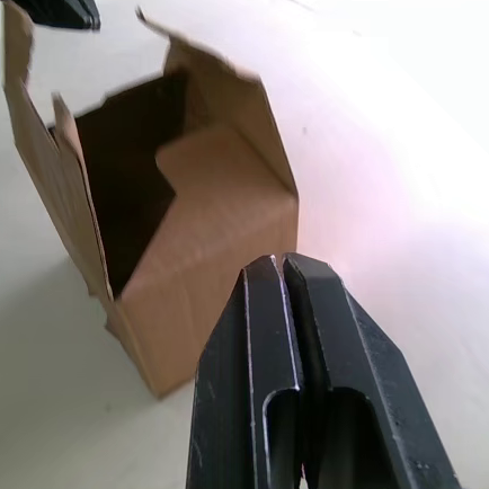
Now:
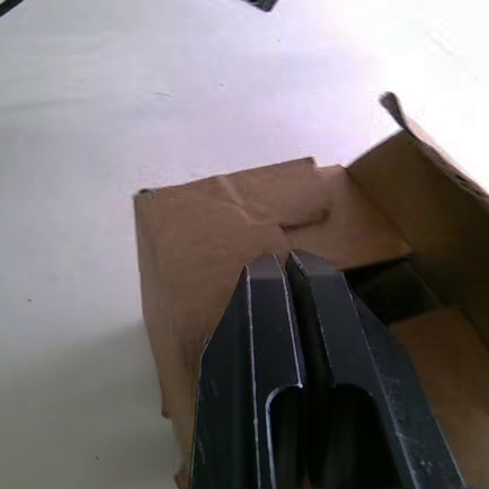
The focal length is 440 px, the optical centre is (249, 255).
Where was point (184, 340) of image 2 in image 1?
[65, 229]
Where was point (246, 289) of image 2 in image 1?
on the gripper
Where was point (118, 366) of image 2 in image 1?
[58, 288]
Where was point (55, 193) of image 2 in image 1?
out of view
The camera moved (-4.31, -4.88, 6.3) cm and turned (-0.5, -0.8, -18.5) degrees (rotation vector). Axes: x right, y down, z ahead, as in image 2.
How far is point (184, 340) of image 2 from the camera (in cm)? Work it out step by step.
Match in image 1: (65, 229)
Lens distortion: small
Corrected for the turn = (65, 229) rotated by (0.5, 0.8, 18.5) degrees = (90, 170)
Disparity in y = 170 - 340 = -170 px
Pixels from centre = 170 - 255 = -85 px
Depth = (focal length * move down - pixels from centre * move ahead) / disparity = (440 * (-4.88) - (-85) * 6.3) / (-170) = (-2147.2 - (-535.5)) / (-170) = -1611.7 / (-170) = 9.5 cm
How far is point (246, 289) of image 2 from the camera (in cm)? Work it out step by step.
Match in image 1: it moves with the camera, so can't triangulate
Depth by eye ~ 8.5 cm
